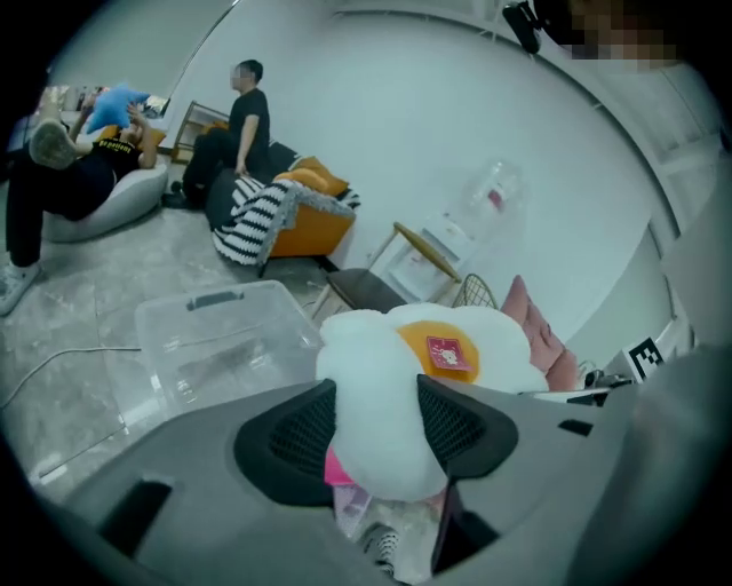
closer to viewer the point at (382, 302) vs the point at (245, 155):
the point at (382, 302)
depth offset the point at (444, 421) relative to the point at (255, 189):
-701 mm
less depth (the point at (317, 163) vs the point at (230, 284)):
the point at (230, 284)
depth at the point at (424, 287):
888 mm
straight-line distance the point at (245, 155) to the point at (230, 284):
852 mm
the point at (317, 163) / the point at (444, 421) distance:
1557 mm
